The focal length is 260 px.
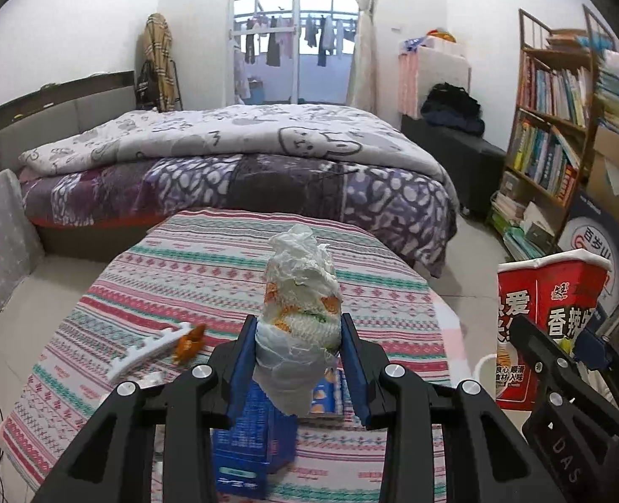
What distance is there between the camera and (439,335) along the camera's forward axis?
31.9 cm

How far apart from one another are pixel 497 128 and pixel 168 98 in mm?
2841

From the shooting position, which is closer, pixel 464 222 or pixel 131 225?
pixel 131 225

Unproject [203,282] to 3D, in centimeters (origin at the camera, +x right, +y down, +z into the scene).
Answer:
(-16.8, 4.8, 38.7)

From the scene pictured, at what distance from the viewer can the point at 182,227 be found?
0.51 m

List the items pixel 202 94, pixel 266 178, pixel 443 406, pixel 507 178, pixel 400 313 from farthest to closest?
pixel 202 94 → pixel 507 178 → pixel 266 178 → pixel 400 313 → pixel 443 406

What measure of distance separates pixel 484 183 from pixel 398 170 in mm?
814

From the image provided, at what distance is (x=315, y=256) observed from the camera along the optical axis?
108mm

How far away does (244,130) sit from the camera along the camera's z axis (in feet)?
2.09

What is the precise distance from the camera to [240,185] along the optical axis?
0.57 metres

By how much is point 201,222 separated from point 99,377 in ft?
1.25

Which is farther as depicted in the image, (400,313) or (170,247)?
(170,247)

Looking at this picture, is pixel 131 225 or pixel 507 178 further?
pixel 507 178

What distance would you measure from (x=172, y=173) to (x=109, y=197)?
241 mm

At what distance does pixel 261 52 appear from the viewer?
79.64 inches

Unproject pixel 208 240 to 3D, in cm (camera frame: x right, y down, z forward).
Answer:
(-19.0, -2.1, 46.6)

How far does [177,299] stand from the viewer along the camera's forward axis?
0.35 m

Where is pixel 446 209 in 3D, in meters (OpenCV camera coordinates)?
(0.345, -0.107, 0.584)

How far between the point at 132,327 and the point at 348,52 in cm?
273.2

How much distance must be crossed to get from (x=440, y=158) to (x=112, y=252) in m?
1.78

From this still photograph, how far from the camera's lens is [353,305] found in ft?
1.20

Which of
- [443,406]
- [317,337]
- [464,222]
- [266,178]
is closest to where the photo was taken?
[443,406]

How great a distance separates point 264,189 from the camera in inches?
22.36
